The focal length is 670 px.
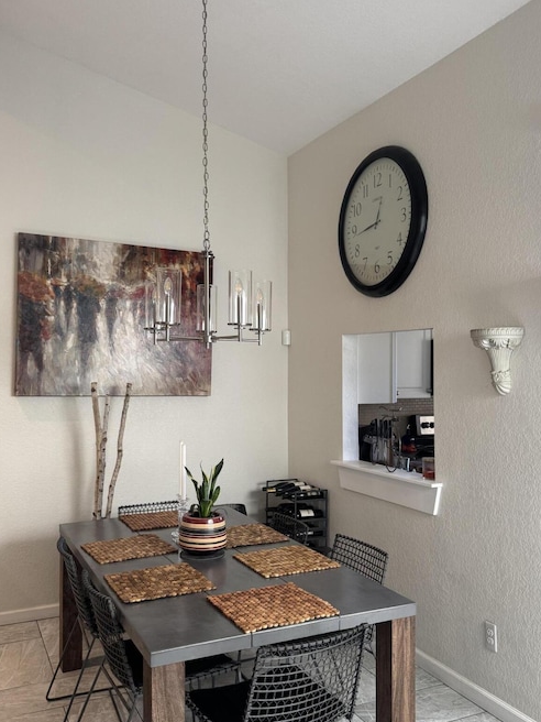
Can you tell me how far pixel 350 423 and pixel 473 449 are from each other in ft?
3.81

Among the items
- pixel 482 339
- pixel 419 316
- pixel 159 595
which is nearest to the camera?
pixel 159 595

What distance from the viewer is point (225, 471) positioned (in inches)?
175

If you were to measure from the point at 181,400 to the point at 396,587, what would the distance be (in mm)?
1757

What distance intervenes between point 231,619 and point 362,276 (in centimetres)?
220

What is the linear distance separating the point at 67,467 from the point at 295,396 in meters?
1.53

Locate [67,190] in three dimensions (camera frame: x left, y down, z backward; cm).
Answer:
(121, -101, -402)

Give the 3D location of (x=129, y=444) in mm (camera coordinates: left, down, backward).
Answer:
(875, 515, -4158)

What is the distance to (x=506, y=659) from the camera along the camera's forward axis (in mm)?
2740

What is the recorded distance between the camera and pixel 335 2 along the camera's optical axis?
2.95 meters

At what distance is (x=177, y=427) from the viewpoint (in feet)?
14.1

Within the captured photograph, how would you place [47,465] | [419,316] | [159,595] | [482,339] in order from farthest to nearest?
1. [47,465]
2. [419,316]
3. [482,339]
4. [159,595]

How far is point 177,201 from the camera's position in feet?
14.2

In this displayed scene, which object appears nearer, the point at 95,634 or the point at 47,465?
the point at 95,634

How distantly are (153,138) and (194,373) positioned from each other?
152 cm

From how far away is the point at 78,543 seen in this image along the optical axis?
295 centimetres

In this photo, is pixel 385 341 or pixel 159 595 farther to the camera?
pixel 385 341

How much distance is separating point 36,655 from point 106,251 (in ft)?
7.44

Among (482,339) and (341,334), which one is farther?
(341,334)

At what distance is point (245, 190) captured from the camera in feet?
14.9

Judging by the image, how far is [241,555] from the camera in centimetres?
274

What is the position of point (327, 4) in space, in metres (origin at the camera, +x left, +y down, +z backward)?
(-0.25, -1.58, -2.97)

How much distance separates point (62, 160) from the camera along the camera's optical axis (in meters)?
4.01
